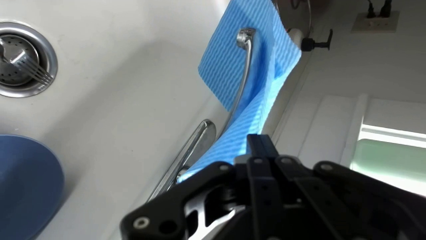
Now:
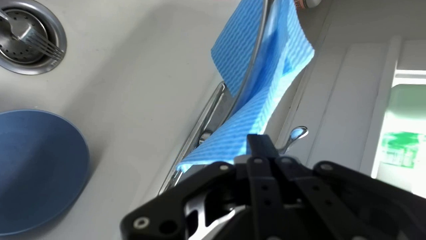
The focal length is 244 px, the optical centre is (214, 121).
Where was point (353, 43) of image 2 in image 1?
[327, 94]
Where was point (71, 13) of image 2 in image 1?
[66, 42]
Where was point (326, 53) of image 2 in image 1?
[303, 100]
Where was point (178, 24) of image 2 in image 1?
[168, 60]
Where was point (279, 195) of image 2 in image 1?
on the gripper
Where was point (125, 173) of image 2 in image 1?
[99, 204]
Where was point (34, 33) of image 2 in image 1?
[25, 58]
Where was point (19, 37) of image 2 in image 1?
[11, 61]
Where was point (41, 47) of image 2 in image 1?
[31, 71]
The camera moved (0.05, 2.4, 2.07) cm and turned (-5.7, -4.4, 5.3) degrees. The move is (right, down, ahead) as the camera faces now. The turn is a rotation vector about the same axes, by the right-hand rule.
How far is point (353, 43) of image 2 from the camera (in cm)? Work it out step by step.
In image 1: (327, 94)
Lens distortion: small
With the camera's turn undone = (327, 94) rotated by (5.7, 4.4, -5.3) degrees = (349, 56)
Shift in y = 56 − 43 = 13 px
Pixels from centre = 56 − 121 = -65 px
Depth = (focal length × move down − pixels from centre × move ahead) / shift = (244 × 2.4 − (-65) × 2.07) / 13 = (585.6 − (-134.55)) / 13 = 720.15 / 13 = 55.4 cm
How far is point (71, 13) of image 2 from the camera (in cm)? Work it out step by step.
In image 1: (66, 42)
Lens distortion: small
With the camera's turn undone = (66, 42) rotated by (5.7, 4.4, -5.3) degrees = (78, 32)
Shift in y = 32 − 13 = 19 px
Pixels from centre = 32 − 121 = -89 px
Depth = (focal length × move down − pixels from centre × move ahead) / shift = (244 × 2.4 − (-89) × 2.07) / 19 = (585.6 − (-184.23)) / 19 = 769.83 / 19 = 40.5 cm
